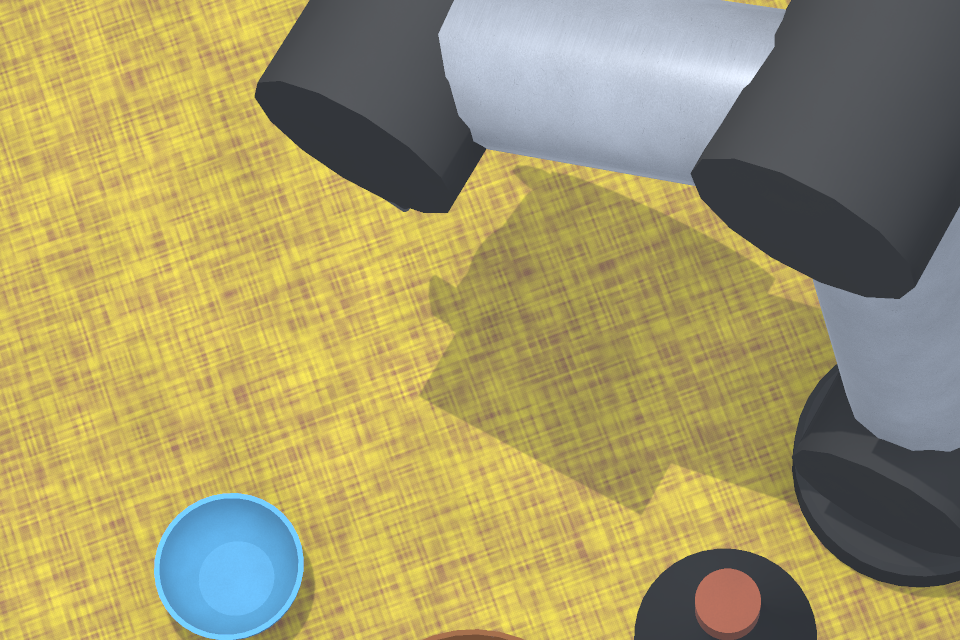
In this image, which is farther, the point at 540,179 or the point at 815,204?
the point at 540,179

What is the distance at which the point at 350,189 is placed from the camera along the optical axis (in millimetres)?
1728

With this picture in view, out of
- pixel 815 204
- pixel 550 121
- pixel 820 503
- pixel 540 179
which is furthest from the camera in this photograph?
pixel 540 179

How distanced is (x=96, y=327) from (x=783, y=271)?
1.333 feet

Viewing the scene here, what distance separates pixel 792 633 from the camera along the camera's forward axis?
4.480 ft

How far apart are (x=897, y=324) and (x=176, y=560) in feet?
1.63

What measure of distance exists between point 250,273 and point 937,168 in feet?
2.02

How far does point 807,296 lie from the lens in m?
1.69

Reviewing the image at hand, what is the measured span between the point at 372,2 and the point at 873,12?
0.23 metres

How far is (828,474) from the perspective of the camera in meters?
1.53

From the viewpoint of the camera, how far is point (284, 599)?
163.4cm

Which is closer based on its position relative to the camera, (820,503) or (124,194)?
(820,503)

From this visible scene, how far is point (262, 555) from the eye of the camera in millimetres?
1656

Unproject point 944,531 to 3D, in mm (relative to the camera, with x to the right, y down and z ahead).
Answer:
(243, 111, 1512)

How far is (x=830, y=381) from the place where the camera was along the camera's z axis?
5.361ft

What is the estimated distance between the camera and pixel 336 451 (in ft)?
5.50

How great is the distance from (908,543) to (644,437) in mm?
177

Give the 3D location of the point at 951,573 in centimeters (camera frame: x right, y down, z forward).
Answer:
(26.1, 14.0, 160.0)

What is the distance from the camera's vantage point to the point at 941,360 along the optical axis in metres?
1.38

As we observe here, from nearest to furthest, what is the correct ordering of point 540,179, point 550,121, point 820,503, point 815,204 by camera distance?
point 815,204 < point 550,121 < point 820,503 < point 540,179

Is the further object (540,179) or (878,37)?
(540,179)

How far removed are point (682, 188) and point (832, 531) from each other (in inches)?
9.26

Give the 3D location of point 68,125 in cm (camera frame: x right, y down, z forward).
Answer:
(-24.9, -11.8, 175.3)
